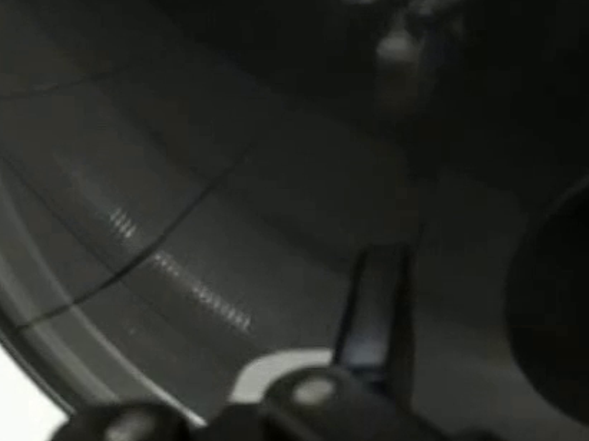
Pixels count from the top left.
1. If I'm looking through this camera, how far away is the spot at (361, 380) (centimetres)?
11.9 centimetres
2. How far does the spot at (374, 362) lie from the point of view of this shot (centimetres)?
12.2 centimetres
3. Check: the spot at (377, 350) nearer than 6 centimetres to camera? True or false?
false
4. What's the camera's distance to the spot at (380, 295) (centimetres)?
14.0 centimetres
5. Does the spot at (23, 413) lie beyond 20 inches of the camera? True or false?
false
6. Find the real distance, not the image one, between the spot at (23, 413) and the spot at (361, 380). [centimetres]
24.5 centimetres
